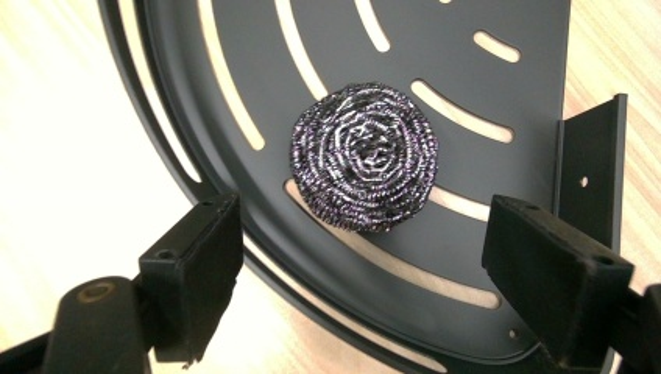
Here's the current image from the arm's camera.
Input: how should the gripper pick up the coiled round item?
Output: squeeze it gently from both sides, since it's springy and its strands could snag.
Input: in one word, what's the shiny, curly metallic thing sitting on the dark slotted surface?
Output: scrubber
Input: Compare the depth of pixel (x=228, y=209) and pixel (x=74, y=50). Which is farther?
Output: The farther one is pixel (x=74, y=50).
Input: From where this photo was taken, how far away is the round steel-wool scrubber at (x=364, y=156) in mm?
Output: It's 131 millimetres away.
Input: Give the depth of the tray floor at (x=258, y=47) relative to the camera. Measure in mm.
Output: The depth is 176 millimetres.
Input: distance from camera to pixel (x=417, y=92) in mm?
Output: It's roughly 172 millimetres from the lens.
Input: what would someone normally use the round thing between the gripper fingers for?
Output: scrubbing dirty pots and pans
